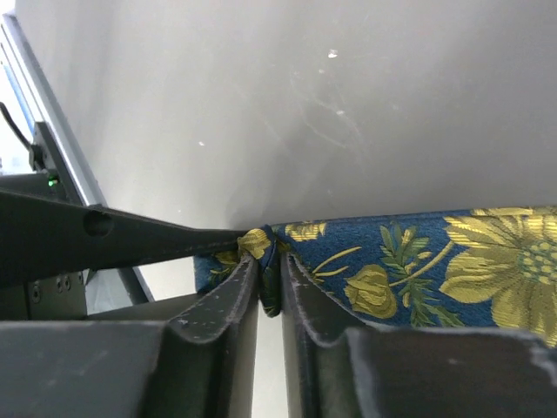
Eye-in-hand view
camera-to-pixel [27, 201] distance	3 inches
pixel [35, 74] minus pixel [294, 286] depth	12 inches
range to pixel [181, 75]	8 inches
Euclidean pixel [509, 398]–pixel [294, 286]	3 inches
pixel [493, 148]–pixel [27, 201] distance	5 inches
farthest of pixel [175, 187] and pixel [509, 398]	pixel [175, 187]
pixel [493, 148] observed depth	4 inches
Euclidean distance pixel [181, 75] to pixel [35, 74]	14 inches
